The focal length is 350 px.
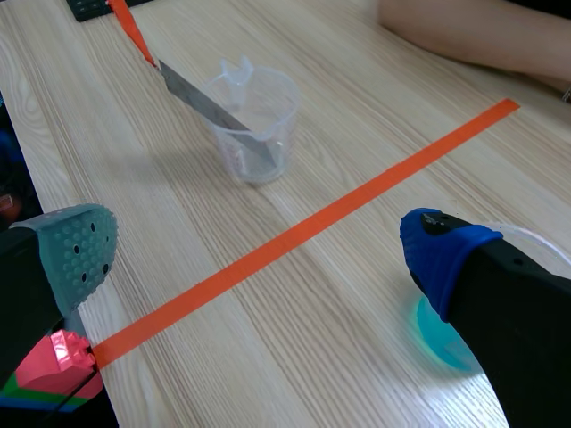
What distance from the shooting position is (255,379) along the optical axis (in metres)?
0.278

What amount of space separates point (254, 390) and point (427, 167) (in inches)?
11.33

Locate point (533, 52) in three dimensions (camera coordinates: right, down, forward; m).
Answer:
(0.309, -0.203, 0.437)

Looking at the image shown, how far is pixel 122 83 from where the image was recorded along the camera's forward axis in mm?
473

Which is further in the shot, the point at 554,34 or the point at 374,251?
the point at 554,34

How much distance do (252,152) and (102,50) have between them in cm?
36.3

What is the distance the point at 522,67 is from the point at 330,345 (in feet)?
1.445

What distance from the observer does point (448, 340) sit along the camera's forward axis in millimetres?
250

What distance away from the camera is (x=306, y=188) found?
37.6 cm

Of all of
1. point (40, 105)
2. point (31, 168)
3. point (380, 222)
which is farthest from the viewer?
point (40, 105)

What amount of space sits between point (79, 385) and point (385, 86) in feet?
1.524

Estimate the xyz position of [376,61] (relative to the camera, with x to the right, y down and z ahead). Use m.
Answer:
(0.122, -0.214, 0.491)

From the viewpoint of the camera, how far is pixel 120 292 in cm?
31.7

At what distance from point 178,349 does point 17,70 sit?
1.569ft

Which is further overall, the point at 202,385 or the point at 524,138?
the point at 524,138

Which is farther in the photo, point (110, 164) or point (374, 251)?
point (110, 164)

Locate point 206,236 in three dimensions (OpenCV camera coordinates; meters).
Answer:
(-0.084, 0.025, 0.347)

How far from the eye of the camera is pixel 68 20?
0.557 m

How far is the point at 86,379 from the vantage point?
10.90 inches

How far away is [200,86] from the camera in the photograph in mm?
467

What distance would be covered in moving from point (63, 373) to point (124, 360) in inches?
1.72

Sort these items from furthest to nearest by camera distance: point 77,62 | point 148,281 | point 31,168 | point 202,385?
point 77,62
point 31,168
point 148,281
point 202,385

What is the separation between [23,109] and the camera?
0.449 meters
